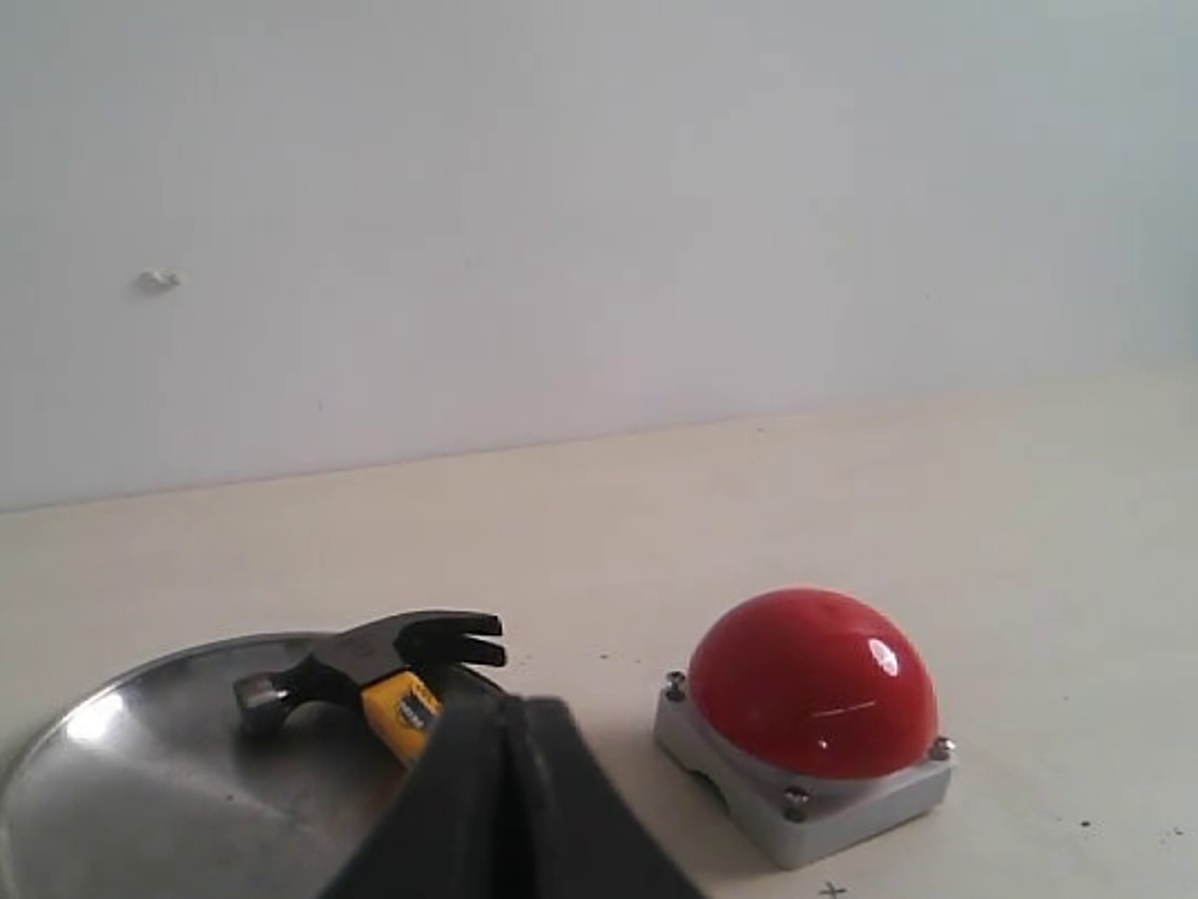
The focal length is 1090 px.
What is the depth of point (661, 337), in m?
0.721
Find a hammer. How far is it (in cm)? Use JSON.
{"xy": [360, 668], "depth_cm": 44.1}
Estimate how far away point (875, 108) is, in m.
0.699
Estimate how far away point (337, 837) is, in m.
0.391
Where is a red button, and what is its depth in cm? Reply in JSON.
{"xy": [806, 679], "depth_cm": 38.8}
